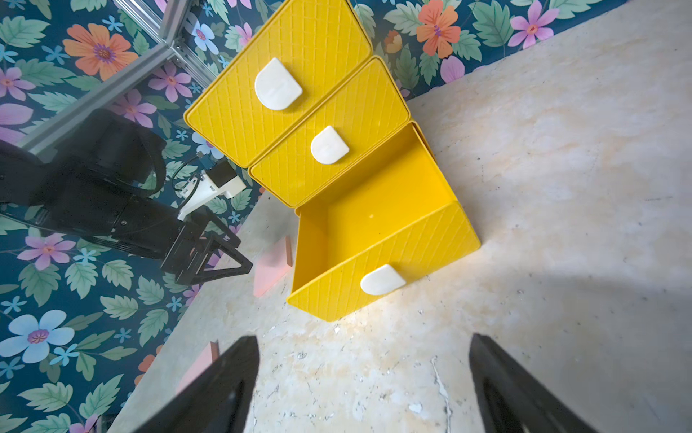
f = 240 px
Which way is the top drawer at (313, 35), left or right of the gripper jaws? left
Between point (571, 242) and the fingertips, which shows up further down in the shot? the fingertips
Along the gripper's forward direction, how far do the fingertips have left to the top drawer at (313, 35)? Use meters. 0.191 meters
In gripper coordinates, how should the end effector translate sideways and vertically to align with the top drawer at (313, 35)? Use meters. 0.041 meters left, 0.122 meters up
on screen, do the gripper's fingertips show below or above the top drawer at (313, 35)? below
